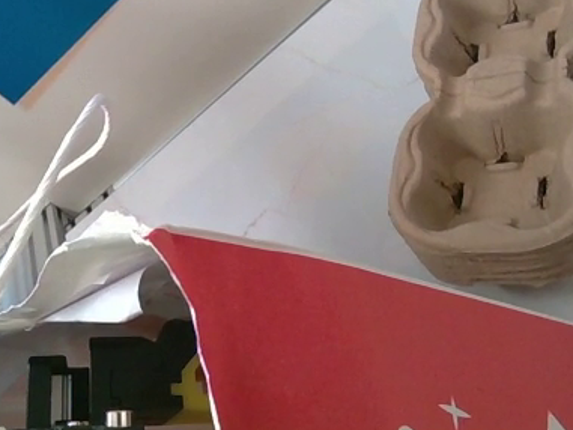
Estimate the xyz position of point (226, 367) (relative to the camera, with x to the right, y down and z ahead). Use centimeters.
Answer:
(-1.1, 2.7, 10.3)

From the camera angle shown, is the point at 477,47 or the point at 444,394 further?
the point at 477,47

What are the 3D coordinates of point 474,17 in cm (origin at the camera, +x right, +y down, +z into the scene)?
(12.4, -13.1, 42.3)

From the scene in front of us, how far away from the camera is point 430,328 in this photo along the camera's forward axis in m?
0.16

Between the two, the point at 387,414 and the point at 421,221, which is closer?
the point at 387,414

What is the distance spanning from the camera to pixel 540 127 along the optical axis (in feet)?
1.16

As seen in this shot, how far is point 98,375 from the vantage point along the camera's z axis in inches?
6.09

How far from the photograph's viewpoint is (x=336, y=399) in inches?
4.70

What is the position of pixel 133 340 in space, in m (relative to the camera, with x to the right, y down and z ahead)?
(-0.043, 0.035, 0.161)

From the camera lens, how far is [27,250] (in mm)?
727

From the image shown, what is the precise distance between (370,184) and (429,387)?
354mm

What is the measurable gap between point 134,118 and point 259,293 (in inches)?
26.05

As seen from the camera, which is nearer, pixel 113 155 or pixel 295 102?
pixel 295 102

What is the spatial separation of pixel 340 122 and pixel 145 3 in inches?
10.97

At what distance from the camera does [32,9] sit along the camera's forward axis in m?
0.61

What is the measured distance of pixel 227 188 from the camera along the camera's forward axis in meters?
0.58

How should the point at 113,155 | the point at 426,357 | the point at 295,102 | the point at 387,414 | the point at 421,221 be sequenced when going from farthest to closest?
the point at 113,155
the point at 295,102
the point at 421,221
the point at 426,357
the point at 387,414

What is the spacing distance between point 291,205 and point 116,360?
1.231 feet

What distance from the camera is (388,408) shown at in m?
0.13

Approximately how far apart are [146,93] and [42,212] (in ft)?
0.70

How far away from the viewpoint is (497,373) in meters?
0.17

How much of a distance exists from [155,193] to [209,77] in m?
0.19

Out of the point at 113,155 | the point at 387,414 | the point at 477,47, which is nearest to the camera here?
the point at 387,414
